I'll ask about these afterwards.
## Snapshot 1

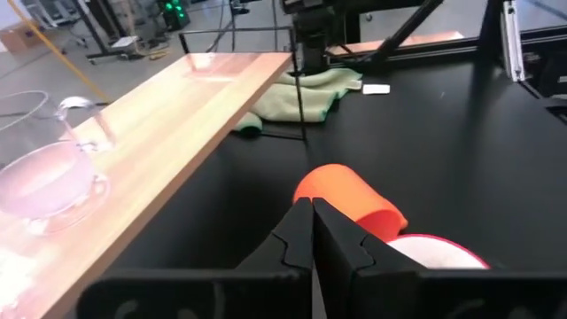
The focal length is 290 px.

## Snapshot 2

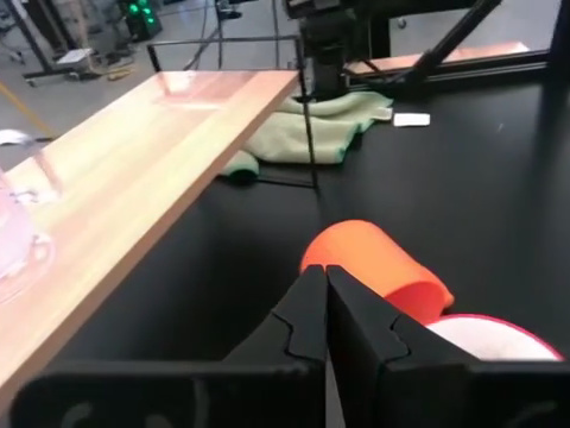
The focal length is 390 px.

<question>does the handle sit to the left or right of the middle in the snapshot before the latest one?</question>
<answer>left</answer>
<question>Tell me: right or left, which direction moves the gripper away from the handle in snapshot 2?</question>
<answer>right</answer>
